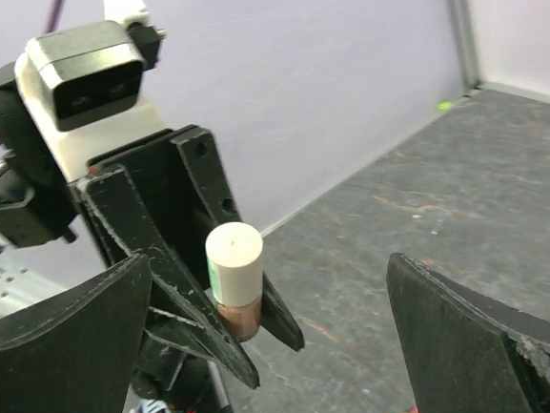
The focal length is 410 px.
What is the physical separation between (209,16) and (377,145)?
0.435 metres

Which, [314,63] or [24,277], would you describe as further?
[314,63]

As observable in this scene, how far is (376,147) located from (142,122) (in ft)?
2.431

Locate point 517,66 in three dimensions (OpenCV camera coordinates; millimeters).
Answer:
(450, -260, 766)

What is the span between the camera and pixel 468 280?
1.730 feet

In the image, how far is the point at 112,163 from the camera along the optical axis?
0.198m

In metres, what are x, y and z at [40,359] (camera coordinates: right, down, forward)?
(-0.045, 0.029, 0.077)

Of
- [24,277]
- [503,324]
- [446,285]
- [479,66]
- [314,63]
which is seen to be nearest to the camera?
[503,324]

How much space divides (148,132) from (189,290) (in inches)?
3.44

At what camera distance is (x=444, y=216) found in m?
0.625

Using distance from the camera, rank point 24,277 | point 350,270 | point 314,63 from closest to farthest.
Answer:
point 24,277, point 350,270, point 314,63

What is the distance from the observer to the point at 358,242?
2.177 feet

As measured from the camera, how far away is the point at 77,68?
165 millimetres

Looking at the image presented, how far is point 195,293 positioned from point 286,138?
2.094 feet

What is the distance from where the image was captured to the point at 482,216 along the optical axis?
1.943ft

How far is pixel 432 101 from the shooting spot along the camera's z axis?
89.1 centimetres

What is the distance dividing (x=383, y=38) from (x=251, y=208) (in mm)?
416

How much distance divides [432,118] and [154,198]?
73.8 centimetres

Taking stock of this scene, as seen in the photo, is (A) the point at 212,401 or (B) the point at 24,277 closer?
(B) the point at 24,277

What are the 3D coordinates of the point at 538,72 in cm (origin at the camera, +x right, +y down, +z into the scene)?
(46.9, -23.8, 73.4)

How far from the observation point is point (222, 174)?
21.9 cm

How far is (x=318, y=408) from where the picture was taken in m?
0.489

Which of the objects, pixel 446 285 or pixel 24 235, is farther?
pixel 24 235
